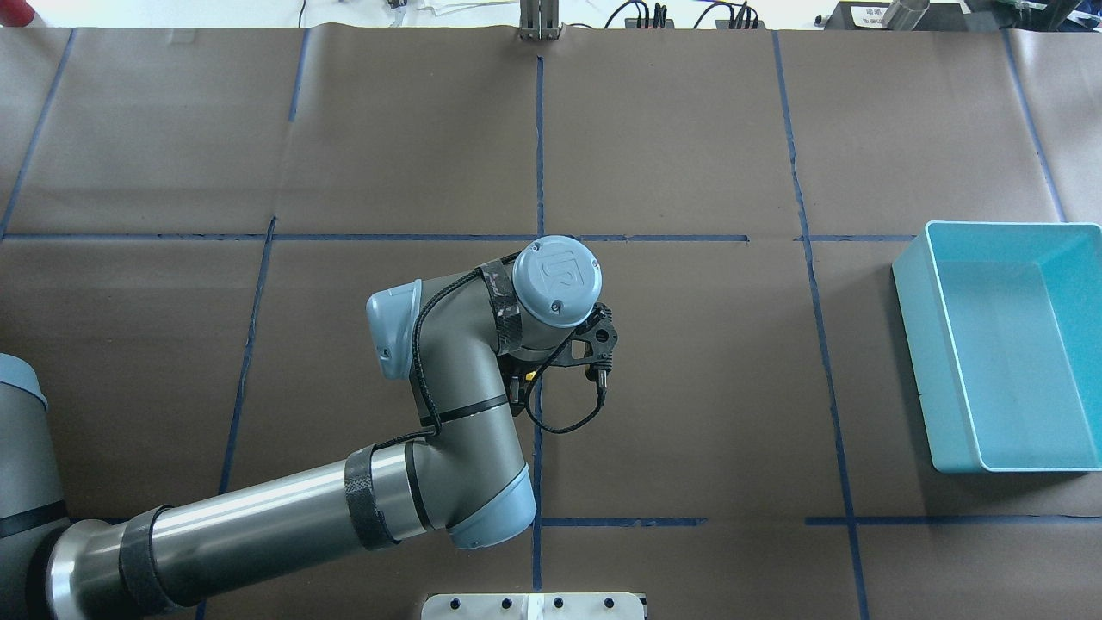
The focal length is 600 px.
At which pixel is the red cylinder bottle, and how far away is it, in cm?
(13, 13), 114.1 cm
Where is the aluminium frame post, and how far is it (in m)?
(529, 15), 0.986 m
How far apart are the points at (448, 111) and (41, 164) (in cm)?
63.1
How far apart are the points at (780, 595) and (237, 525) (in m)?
0.611
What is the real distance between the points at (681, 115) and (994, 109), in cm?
51.3
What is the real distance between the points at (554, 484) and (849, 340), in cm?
46.0
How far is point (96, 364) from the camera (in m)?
0.824
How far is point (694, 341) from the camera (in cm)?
84.6
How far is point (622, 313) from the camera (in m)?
0.857
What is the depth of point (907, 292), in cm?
84.0
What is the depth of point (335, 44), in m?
1.019
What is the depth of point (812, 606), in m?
0.725
